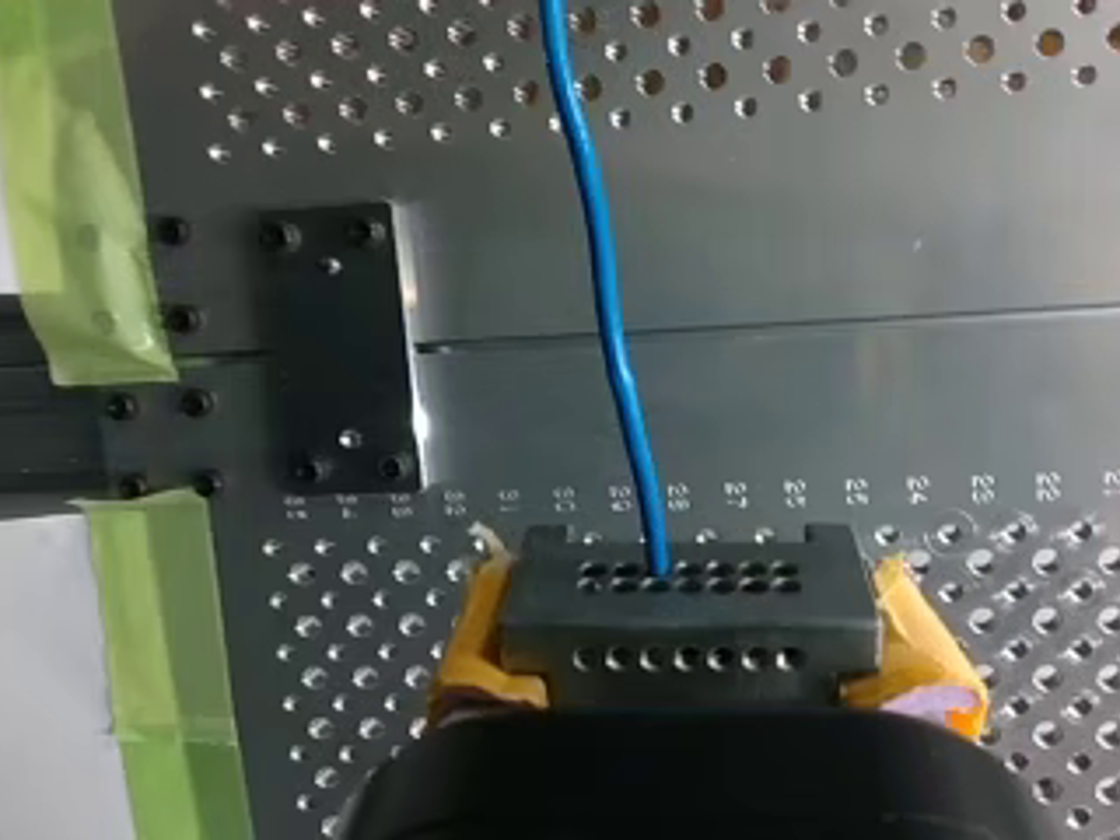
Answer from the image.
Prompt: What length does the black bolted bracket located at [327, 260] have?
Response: approximately 9.7cm

